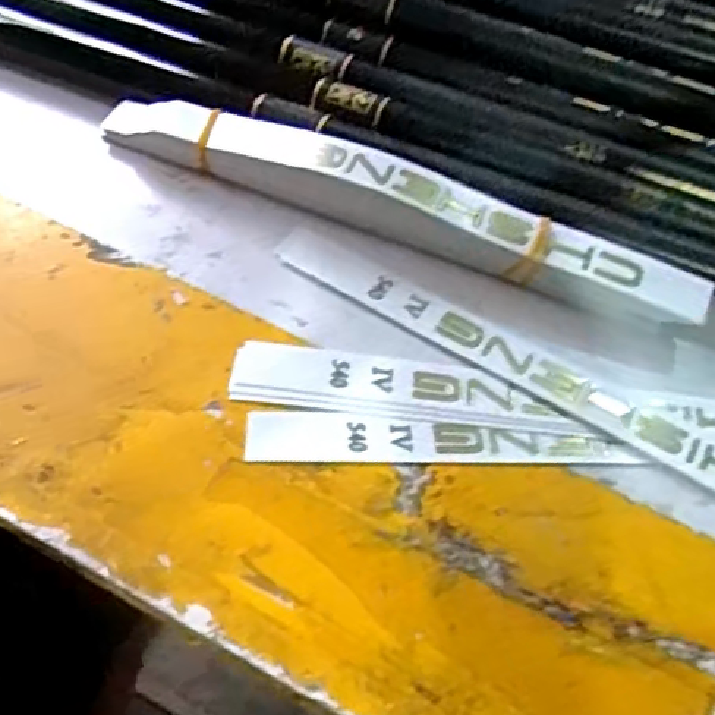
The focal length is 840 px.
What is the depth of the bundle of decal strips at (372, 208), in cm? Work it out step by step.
Edges: (121, 101), (709, 310)
Physical span ~ 24.8 cm
Apparent span = sqrt((709 - 121)**2 + (310 - 101)**2) = 624 px
Depth = focal length * physical span / apparent span = 840 * 24.8 / 624 = 33.4 cm
